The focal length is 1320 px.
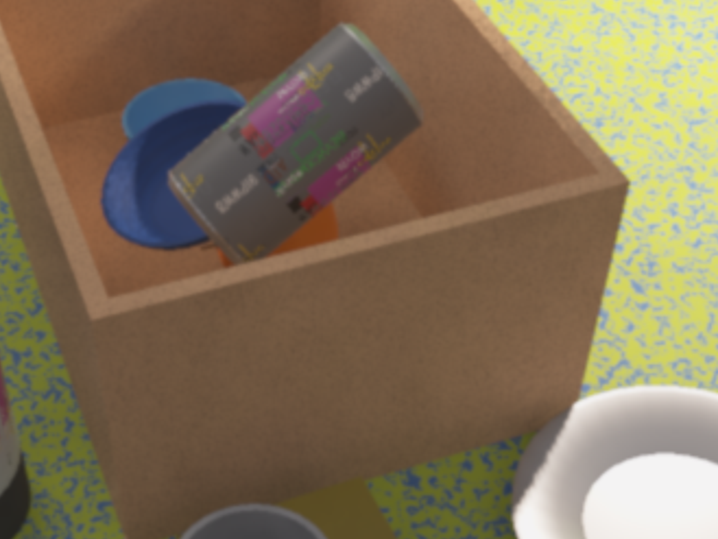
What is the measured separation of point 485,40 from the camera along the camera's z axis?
2.379ft

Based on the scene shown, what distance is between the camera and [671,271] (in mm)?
846

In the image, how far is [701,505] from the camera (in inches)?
27.87

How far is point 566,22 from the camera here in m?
1.049

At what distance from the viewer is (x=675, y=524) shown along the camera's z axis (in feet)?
2.289

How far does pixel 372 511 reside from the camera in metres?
0.651

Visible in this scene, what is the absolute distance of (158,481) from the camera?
64.8cm
